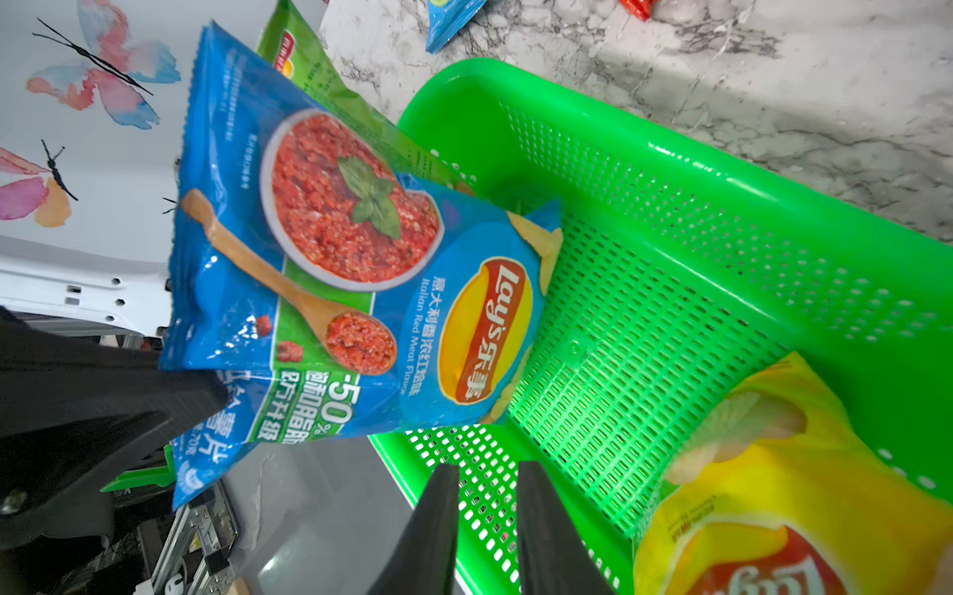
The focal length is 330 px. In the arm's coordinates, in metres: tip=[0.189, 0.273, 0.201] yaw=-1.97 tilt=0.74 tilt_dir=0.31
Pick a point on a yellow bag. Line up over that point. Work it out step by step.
Yellow bag: pixel (785, 513)
Spot straight below the gripper: (607, 384)
Error right in the picture ≈ 0.082 m
Error up in the picture ≈ -0.022 m
Picture right, in the arm's axes = (cos(yaw), sin(yaw)) = (cos(-1.97), sin(-1.97)) = (-0.389, -0.921)
Picture up, in the arm's axes = (-sin(yaw), cos(yaw)) = (0.921, -0.389)
Move = error right * picture right + error up * picture up = 0.082 * (-0.389, -0.921) + (-0.022) * (0.921, -0.389) = (-0.052, -0.067) m
Goal = tip + move = (0.189, 0.273) + (-0.052, -0.067) = (0.137, 0.206) m
Length of the move = sqrt((-0.052)^2 + (-0.067)^2) = 0.085 m
Lined up to begin with (within 0.02 m)? 0.085 >= 0.02, so no
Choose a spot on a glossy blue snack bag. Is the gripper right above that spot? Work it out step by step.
Glossy blue snack bag: pixel (359, 286)
Spot straight below the gripper: (607, 384)
Error right in the picture ≈ -0.057 m
Error up in the picture ≈ 0.056 m
Picture right, in the arm's axes = (cos(yaw), sin(yaw)) = (cos(-1.97), sin(-1.97)) = (-0.389, -0.921)
Picture up, in the arm's axes = (-sin(yaw), cos(yaw)) = (0.921, -0.389)
Move = error right * picture right + error up * picture up = -0.057 * (-0.389, -0.921) + 0.056 * (0.921, -0.389) = (0.074, 0.031) m
Goal = tip + move = (0.189, 0.273) + (0.074, 0.031) = (0.263, 0.304) m
Length of the move = sqrt(0.074^2 + 0.031^2) = 0.080 m
Lined up (within 0.02 m)? 0.080 >= 0.02, so no
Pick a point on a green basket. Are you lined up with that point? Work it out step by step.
Green basket: pixel (716, 269)
Spot straight below the gripper: (607, 384)
Error right in the picture ≈ 0.071 m
Error up in the picture ≈ 0.077 m
Picture right, in the arm's axes = (cos(yaw), sin(yaw)) = (cos(-1.97), sin(-1.97)) = (-0.389, -0.921)
Picture up, in the arm's axes = (-sin(yaw), cos(yaw)) = (0.921, -0.389)
Move = error right * picture right + error up * picture up = 0.071 * (-0.389, -0.921) + 0.077 * (0.921, -0.389) = (0.043, -0.095) m
Goal = tip + move = (0.189, 0.273) + (0.043, -0.095) = (0.232, 0.178) m
Length of the move = sqrt(0.043^2 + (-0.095)^2) = 0.104 m
Lined up (within 0.02 m)? 0.104 >= 0.02, so no
